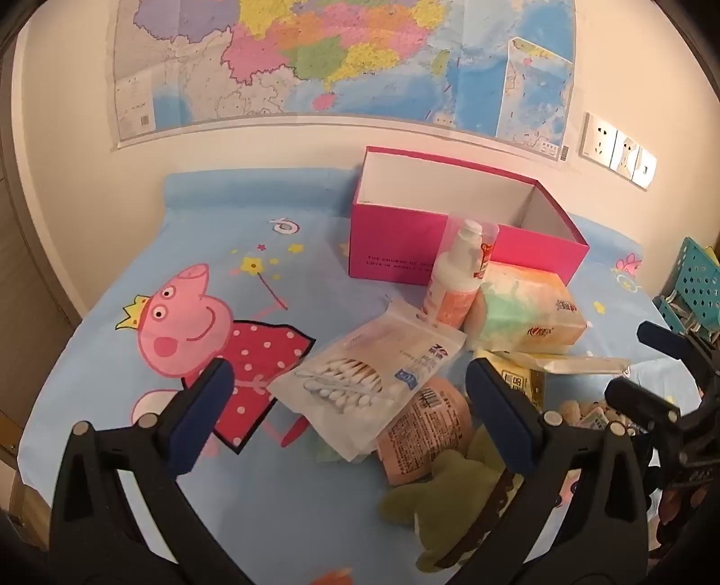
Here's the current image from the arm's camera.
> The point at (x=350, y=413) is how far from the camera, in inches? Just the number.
6.2
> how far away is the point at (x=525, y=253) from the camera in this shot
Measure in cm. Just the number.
25.0
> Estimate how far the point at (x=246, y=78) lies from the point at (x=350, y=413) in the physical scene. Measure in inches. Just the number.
18.7
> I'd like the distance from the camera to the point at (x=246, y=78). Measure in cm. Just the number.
33.2
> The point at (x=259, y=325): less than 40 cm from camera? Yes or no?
Yes
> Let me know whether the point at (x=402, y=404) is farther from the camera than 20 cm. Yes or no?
No
